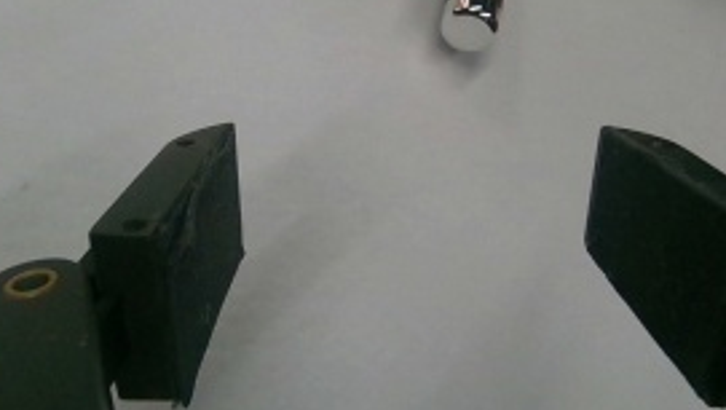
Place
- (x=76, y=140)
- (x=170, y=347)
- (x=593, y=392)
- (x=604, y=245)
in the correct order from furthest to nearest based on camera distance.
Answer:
(x=593, y=392), (x=76, y=140), (x=604, y=245), (x=170, y=347)

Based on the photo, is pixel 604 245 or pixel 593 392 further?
pixel 593 392

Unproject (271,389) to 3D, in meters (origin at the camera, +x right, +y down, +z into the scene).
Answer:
(-0.021, 0.042, 0.137)

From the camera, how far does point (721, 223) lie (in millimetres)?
76

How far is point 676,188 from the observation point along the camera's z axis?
0.084 meters

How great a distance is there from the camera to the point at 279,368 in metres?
0.139

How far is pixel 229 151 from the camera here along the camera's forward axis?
3.85 inches

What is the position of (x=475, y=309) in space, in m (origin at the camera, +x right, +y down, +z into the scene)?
(0.031, 0.029, 0.164)

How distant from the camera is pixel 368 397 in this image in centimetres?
14.4

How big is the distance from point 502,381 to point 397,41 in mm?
112

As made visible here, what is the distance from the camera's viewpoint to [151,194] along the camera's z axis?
7.9cm

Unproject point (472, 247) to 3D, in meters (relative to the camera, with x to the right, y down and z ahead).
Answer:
(0.032, 0.012, 0.172)

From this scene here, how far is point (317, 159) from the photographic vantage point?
16.5cm

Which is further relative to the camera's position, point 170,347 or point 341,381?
point 341,381

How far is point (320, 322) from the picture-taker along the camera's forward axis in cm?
14.7

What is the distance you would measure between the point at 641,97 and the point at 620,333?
10.1cm

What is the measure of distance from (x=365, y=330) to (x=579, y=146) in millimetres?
107

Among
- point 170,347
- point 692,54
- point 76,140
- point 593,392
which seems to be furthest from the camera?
point 692,54

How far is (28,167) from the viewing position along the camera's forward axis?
0.136 metres

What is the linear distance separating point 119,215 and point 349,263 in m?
0.088

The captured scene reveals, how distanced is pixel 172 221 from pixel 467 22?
5.45 inches

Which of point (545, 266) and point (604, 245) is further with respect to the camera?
point (545, 266)

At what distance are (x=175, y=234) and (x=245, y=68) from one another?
0.105 m
